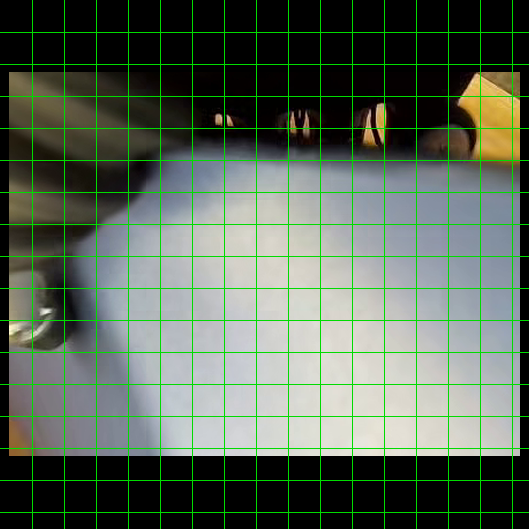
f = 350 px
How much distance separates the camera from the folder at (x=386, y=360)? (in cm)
4.4 centimeters

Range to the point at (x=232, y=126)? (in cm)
6.6 centimeters

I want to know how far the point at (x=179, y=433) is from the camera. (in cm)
7.2 centimeters

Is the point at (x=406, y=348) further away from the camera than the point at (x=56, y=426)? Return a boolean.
False

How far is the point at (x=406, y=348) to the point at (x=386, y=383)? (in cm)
0.6 centimeters

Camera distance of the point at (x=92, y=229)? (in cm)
7.7 centimeters

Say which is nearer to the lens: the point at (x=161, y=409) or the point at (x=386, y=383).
The point at (x=386, y=383)

